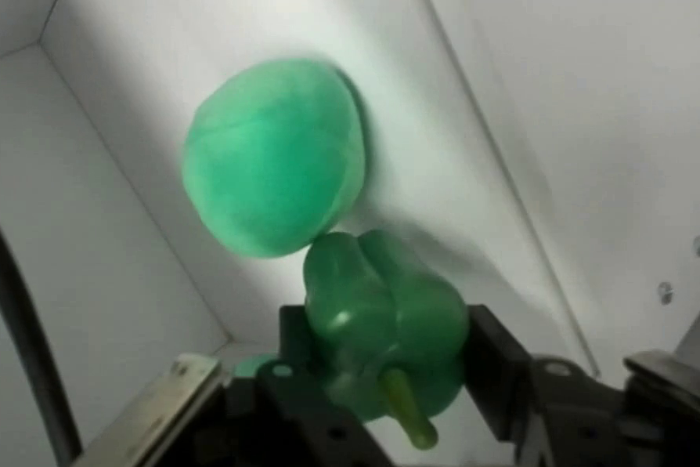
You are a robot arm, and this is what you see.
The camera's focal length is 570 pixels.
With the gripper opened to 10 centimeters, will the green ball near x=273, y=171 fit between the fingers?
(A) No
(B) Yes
(B)
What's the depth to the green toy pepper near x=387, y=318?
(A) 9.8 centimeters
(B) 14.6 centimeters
(B)
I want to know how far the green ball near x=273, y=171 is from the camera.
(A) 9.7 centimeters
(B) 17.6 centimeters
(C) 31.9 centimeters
(B)
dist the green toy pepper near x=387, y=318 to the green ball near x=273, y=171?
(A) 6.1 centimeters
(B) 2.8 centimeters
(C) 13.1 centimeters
(A)
